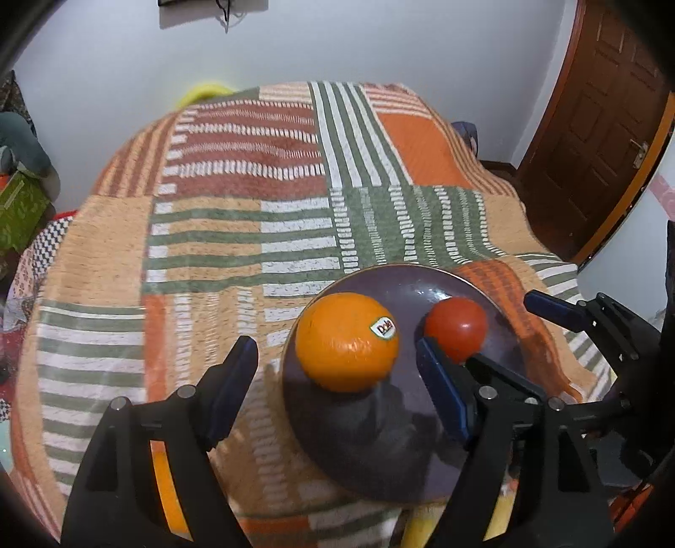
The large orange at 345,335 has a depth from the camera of 145 millimeters.
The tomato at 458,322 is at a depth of 161 millimeters.
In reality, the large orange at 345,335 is 63 millimeters wide.
